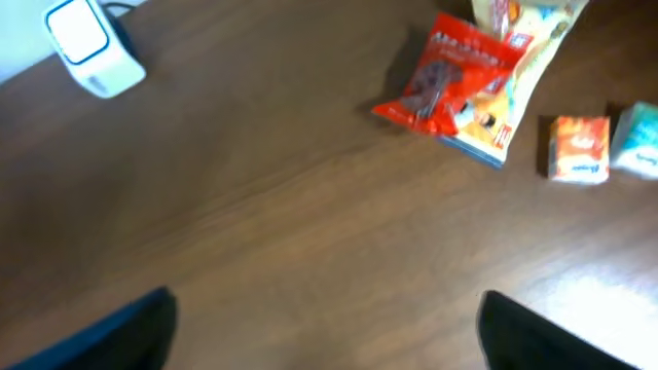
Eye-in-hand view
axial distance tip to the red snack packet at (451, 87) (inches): 13
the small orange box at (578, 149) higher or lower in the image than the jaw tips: higher
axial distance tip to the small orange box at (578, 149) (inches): 12
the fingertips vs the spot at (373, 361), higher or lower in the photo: higher
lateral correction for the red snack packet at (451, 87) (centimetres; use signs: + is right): 14
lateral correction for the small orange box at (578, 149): right
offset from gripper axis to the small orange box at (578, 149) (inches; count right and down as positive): (11, 2)
